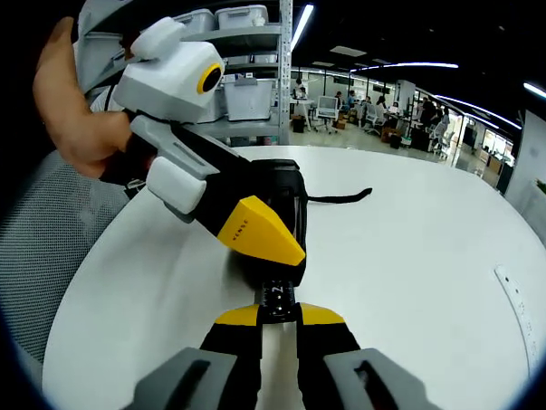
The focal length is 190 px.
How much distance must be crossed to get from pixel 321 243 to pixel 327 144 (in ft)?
10.736

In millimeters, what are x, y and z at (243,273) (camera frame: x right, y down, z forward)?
(-27, 61, 161)

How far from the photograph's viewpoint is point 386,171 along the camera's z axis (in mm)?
367

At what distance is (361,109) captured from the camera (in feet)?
13.983

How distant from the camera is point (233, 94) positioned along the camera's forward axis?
3.077 ft

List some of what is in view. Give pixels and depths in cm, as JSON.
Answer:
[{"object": "blade", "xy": [275, 298], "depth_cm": 11.6}]

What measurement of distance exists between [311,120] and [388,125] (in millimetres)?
1937

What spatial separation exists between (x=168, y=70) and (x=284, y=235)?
124 mm

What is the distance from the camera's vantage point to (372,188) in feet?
0.903

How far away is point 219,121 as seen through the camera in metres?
1.093

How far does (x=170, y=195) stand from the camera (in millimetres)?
88

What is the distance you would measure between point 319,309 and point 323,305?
53 millimetres

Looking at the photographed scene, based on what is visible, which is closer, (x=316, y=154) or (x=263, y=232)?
(x=263, y=232)

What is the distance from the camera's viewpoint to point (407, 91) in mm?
3934

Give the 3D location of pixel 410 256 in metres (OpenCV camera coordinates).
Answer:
(0.152, 0.055, 0.166)

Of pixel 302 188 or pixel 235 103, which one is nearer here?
pixel 302 188

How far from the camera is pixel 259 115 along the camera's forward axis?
3.342 ft
